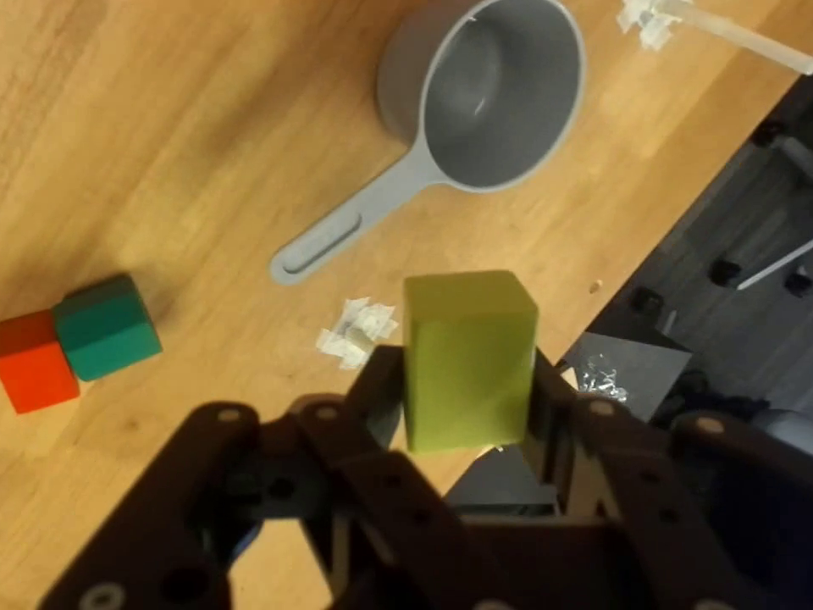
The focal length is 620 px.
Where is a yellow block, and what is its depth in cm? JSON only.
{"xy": [469, 374], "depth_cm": 13.8}
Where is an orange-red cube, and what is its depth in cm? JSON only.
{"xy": [36, 363], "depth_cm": 27.2}
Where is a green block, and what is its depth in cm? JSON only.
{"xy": [106, 329], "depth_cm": 27.8}
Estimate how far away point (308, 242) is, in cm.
26.9
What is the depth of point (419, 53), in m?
0.262
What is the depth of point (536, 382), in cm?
15.2
